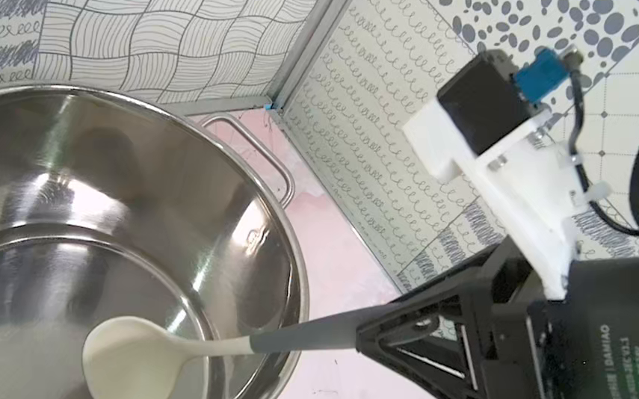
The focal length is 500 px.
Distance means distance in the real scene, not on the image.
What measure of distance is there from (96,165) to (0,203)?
7.8cm

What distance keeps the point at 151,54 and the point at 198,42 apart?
0.06 metres

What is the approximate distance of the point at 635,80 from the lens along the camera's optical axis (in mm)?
542

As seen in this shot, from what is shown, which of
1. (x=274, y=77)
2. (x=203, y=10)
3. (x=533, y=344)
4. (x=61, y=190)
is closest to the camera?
(x=533, y=344)

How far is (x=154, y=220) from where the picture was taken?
48.1 centimetres

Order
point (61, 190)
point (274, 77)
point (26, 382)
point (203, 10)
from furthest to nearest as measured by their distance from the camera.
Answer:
1. point (274, 77)
2. point (203, 10)
3. point (61, 190)
4. point (26, 382)

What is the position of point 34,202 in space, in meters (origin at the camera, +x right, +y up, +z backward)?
(-0.245, -0.003, -0.434)

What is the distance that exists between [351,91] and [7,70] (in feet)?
1.50

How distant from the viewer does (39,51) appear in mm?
519

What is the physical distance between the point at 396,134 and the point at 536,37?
0.22 meters

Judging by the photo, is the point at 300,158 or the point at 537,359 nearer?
the point at 537,359

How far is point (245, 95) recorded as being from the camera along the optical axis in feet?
2.68

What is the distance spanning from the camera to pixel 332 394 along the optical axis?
53.2 centimetres

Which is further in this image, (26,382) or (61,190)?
(61,190)

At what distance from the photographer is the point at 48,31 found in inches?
20.14

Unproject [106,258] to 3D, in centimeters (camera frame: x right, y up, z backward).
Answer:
(-20.6, -5.4, -48.4)

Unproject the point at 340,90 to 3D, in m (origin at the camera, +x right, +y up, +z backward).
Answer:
(0.032, 0.160, -0.803)

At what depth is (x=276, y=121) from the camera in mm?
822

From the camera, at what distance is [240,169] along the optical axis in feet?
1.38

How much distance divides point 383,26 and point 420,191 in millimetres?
228

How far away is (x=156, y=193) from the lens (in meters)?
0.46

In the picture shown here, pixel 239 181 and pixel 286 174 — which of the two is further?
pixel 286 174

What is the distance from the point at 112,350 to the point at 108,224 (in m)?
0.14
